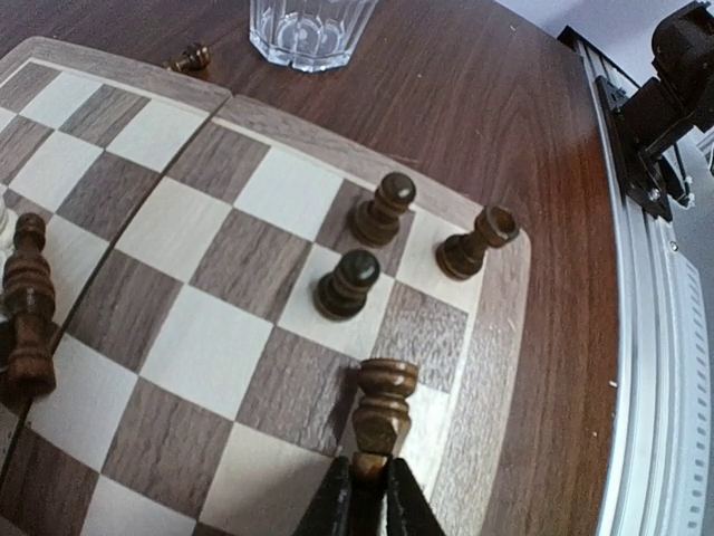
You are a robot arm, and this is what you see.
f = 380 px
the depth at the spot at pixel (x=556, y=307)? 7.0 in
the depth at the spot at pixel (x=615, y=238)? 8.8 in
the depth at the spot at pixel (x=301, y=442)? 3.8 in
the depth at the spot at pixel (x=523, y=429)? 5.7 in
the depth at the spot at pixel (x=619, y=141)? 10.6 in
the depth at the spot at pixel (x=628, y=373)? 7.1 in
